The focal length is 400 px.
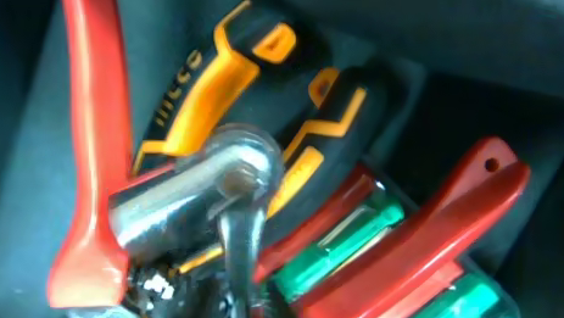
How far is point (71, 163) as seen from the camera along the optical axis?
5.38 inches

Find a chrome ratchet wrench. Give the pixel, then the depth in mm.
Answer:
[222, 182], 85 mm

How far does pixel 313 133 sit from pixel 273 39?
30 mm

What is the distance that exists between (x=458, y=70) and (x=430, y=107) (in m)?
0.02

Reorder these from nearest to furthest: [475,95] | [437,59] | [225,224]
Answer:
[225,224] < [437,59] < [475,95]

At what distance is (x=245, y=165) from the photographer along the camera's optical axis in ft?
0.28

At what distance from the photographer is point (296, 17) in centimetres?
11.2

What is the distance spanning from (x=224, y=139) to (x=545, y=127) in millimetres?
107

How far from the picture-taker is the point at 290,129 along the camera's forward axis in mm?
133

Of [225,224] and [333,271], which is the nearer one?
[225,224]

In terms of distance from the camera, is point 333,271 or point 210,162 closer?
point 210,162

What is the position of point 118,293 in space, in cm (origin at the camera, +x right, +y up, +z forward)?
(-4.3, -3.6, 10.1)

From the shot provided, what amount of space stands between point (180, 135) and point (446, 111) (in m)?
0.09

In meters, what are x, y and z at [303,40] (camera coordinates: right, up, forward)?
(0.007, 0.037, 0.125)

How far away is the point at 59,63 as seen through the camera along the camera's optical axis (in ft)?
0.43

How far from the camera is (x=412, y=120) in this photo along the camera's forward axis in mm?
133

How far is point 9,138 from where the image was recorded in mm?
132

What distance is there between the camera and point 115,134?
93 mm
